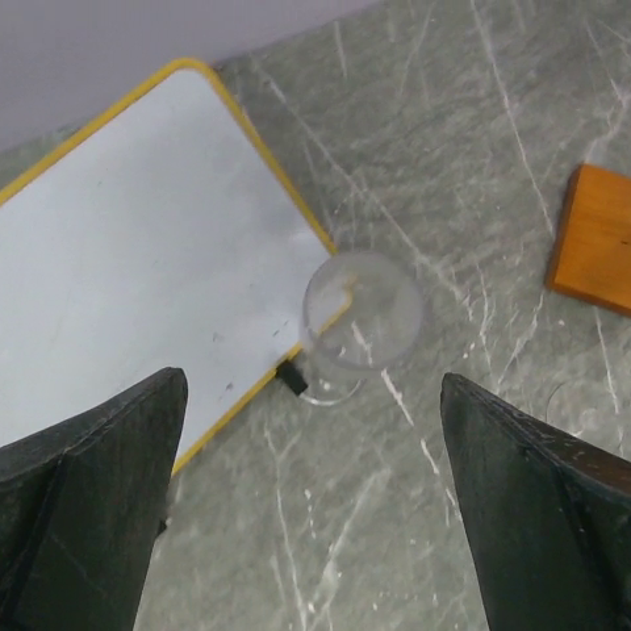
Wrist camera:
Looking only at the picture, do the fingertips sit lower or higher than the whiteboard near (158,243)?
In the picture, the fingertips appear lower than the whiteboard near (158,243).
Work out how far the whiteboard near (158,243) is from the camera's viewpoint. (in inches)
Looks like 13 inches.
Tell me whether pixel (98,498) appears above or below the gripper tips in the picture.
In the picture, pixel (98,498) is below the gripper tips.
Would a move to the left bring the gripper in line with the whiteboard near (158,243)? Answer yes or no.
yes
